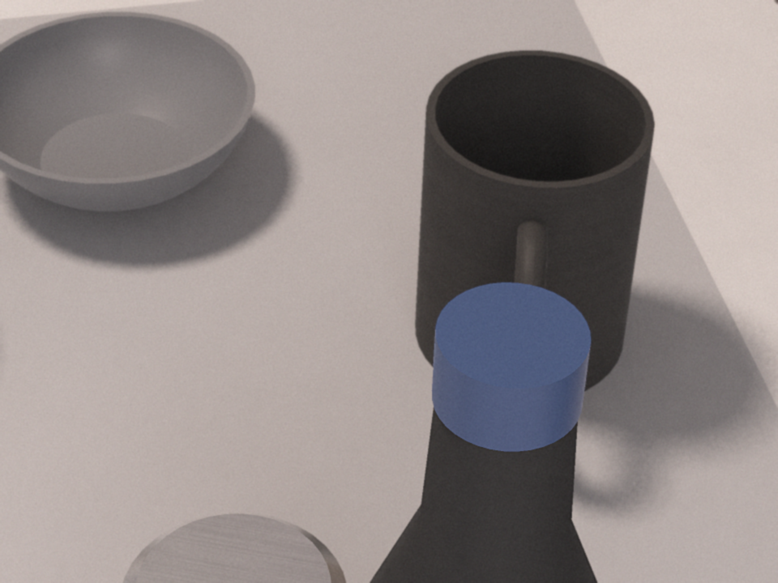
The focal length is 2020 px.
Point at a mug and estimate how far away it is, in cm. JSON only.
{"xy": [532, 220], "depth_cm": 64.8}
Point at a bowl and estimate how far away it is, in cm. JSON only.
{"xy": [119, 108], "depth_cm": 81.5}
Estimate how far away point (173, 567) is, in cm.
46.9
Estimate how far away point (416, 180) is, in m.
0.795
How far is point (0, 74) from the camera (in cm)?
79.2
